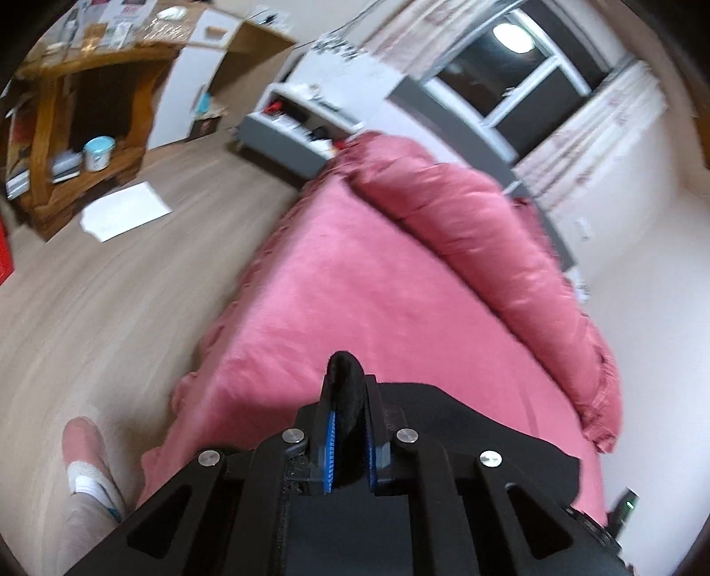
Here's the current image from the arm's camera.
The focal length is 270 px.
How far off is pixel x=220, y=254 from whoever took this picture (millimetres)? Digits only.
827
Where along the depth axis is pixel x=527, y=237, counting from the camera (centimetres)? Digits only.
57.6
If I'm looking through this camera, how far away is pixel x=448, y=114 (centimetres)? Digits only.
119.8
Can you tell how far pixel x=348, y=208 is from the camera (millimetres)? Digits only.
465
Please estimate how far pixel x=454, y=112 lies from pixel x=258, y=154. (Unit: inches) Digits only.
46.4
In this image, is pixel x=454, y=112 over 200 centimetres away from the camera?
Nope.
